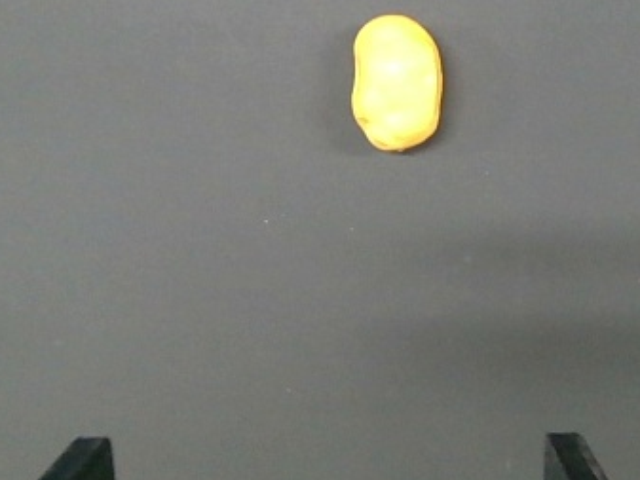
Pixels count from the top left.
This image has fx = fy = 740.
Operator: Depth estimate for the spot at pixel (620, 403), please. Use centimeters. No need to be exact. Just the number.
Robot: 58
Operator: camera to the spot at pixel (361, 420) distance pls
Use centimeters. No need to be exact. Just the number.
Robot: 62
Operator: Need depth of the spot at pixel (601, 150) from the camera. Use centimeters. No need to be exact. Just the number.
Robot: 53
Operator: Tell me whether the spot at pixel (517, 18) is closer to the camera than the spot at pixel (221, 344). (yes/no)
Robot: yes
